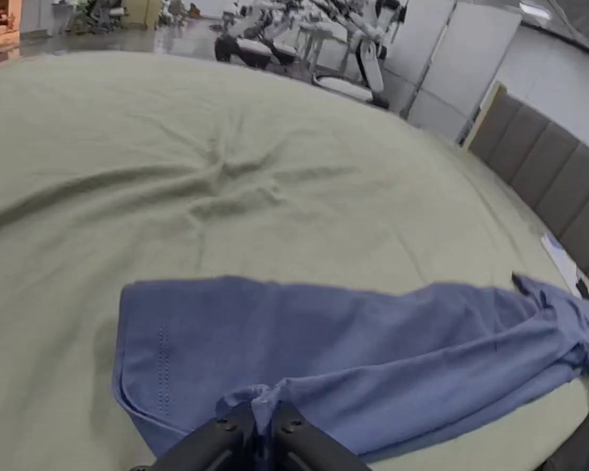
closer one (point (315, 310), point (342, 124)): Point (315, 310).
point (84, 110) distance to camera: 347 millimetres.
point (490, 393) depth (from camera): 179 millimetres.
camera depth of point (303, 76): 4149 millimetres.
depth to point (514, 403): 186 millimetres.
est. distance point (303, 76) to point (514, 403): 4708 millimetres.
